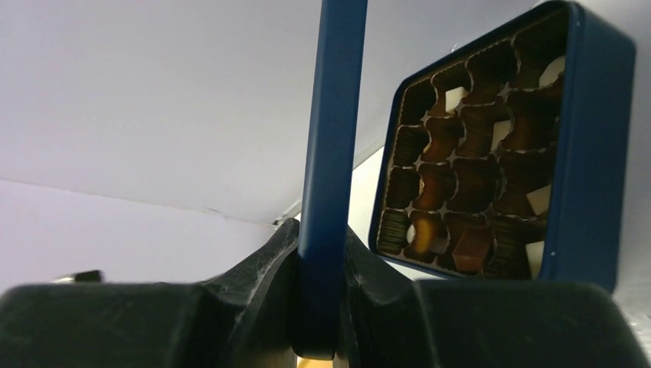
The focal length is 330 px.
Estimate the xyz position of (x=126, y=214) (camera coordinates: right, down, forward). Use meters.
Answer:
(-0.490, 0.077, 0.824)

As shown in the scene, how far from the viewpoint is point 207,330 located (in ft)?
0.125

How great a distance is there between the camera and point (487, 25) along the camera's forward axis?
1.096 feet

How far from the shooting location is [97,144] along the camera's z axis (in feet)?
1.955

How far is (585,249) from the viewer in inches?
6.98

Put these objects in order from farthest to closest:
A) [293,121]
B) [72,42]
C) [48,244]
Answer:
[48,244], [293,121], [72,42]

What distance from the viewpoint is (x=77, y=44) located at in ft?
1.260

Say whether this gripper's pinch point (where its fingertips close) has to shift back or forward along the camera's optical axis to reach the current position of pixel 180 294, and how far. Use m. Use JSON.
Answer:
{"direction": "back", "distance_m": 0.116}

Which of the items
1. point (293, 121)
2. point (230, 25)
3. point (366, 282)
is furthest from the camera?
point (293, 121)

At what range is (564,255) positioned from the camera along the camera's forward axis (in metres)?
0.171

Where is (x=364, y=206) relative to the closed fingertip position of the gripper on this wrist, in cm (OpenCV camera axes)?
(6.2, 1.5, 33.0)

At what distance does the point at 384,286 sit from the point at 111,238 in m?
0.895

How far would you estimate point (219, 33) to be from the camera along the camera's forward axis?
1.171 ft

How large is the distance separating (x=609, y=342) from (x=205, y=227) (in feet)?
3.074

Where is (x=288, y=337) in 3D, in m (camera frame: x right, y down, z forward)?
(-0.009, 0.041, 0.089)

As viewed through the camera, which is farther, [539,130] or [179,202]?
[179,202]

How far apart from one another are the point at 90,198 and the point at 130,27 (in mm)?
610

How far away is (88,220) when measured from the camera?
78.6 centimetres

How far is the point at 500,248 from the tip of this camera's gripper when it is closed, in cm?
14.0

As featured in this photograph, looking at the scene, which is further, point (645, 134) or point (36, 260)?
point (36, 260)

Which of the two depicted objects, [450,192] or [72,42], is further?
[72,42]

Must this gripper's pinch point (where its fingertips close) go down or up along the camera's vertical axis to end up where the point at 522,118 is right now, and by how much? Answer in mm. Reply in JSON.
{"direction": "up", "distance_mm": 62}

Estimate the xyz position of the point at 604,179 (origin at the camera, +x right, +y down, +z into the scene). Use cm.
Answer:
(16.0, -0.3, 18.7)

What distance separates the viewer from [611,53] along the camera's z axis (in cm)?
19.6

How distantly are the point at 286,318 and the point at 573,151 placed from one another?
0.586 feet

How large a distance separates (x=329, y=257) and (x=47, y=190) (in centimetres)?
94.0

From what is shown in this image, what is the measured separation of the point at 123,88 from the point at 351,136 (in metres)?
0.469
